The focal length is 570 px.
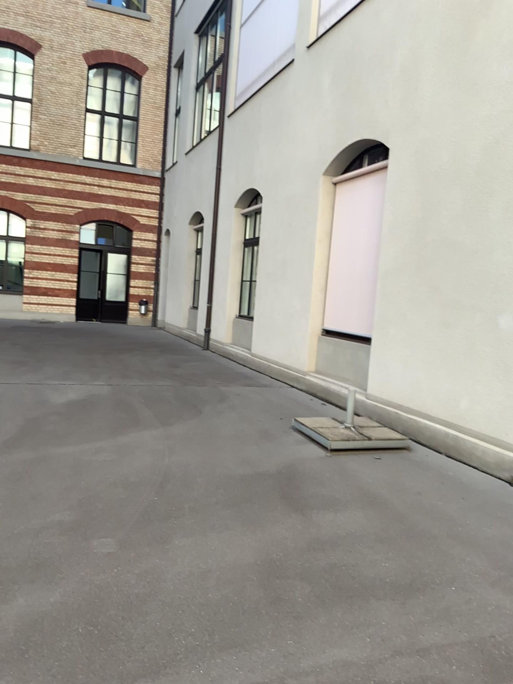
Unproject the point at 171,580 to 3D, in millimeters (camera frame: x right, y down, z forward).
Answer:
(-418, 1158, 2770)

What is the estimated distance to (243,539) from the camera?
129 inches

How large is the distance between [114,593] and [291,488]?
1.78 m

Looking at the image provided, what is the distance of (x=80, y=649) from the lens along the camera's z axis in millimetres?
2229

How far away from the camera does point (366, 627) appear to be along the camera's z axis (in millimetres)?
2477

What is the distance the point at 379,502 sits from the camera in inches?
158

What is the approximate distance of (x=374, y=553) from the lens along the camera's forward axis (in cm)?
321

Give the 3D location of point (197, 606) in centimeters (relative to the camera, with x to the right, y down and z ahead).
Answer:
(-27, 119, 256)

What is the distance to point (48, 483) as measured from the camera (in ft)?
13.0

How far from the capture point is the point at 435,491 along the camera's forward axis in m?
4.32

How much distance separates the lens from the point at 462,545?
11.1 ft

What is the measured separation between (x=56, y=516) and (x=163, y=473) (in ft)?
3.28

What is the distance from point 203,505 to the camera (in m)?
3.76

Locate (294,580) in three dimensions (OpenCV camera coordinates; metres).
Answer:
(0.18, 1.19, 2.85)

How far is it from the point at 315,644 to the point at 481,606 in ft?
2.96
